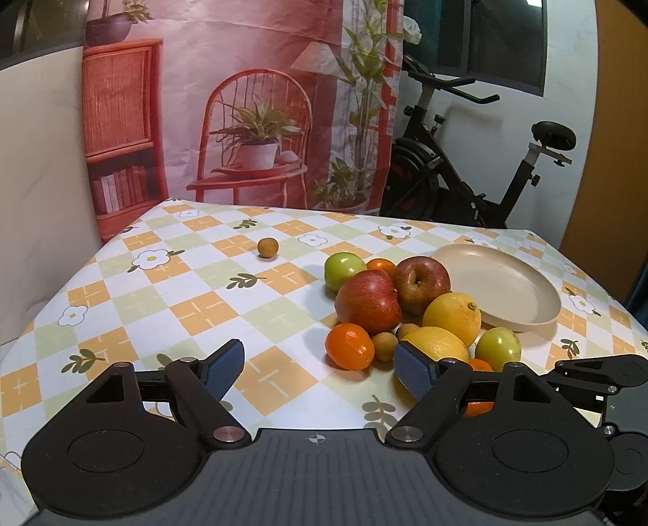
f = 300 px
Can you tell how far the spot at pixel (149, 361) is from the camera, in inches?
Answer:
About 9.0 inches.
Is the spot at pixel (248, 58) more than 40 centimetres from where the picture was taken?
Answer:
Yes.
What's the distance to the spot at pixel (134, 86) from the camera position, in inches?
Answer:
About 21.3 inches.
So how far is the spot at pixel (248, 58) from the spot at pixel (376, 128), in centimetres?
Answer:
About 68.7 centimetres.
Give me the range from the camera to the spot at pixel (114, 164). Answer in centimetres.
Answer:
About 60.4 centimetres.
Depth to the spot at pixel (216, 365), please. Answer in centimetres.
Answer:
About 11.1 centimetres.
